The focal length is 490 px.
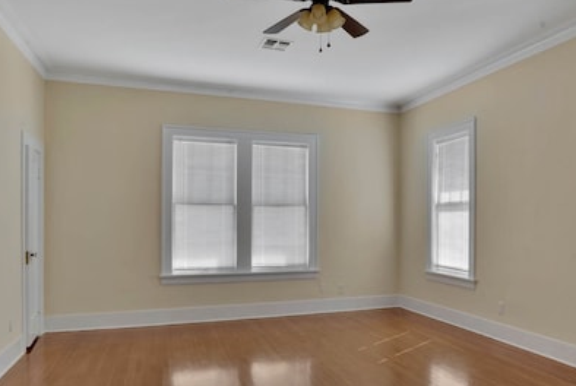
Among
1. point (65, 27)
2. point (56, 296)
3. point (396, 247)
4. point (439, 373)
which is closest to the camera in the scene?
point (439, 373)

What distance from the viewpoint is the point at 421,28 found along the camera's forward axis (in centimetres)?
439

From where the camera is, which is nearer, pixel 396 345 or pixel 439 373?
pixel 439 373

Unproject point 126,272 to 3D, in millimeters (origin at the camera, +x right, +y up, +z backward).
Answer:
(-1931, -986, -6250)

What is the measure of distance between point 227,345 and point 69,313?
83.4 inches

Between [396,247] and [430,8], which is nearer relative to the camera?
[430,8]

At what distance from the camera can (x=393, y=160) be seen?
23.9 feet

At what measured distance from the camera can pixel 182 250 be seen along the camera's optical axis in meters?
6.46

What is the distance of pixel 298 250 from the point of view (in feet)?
22.5

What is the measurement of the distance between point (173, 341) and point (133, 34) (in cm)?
311

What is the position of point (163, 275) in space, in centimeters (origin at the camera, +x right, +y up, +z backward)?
(-152, -104, -631)

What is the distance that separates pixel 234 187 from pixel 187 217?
0.70m

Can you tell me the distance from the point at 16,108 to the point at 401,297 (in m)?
5.20

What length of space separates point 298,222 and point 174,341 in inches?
92.2

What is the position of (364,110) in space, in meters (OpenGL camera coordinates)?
(1.15, 1.21, -7.22)

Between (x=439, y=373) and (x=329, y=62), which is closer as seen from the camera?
(x=439, y=373)

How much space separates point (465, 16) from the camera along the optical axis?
411 cm

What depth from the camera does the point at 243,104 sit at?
680cm

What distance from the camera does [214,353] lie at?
4.87m

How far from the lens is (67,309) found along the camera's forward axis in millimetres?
6064

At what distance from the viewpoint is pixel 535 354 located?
14.1 feet

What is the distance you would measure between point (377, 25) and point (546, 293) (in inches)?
115

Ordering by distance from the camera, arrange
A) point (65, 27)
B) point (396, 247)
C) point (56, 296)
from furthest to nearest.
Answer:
point (396, 247), point (56, 296), point (65, 27)
